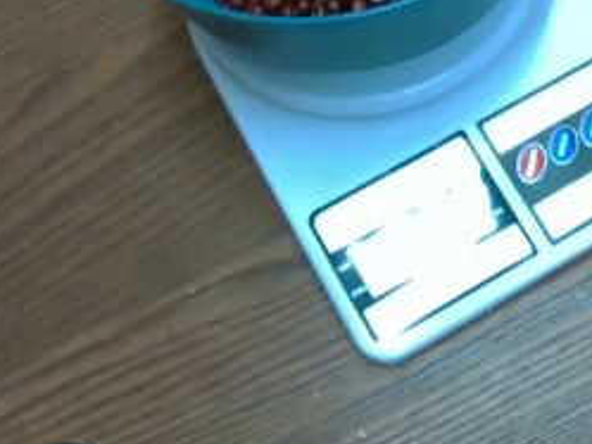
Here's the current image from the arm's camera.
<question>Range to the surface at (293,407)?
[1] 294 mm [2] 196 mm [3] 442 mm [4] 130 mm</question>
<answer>[1] 294 mm</answer>
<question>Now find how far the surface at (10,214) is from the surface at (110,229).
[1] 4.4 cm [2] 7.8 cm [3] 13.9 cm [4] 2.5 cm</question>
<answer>[1] 4.4 cm</answer>
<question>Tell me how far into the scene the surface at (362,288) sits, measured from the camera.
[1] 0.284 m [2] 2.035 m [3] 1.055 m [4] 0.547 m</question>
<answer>[1] 0.284 m</answer>
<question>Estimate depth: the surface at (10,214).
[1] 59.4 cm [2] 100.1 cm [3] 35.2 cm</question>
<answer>[3] 35.2 cm</answer>
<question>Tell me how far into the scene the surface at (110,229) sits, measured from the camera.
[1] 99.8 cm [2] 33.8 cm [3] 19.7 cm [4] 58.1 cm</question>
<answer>[2] 33.8 cm</answer>
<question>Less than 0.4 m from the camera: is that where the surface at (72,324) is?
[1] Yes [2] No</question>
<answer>[1] Yes</answer>
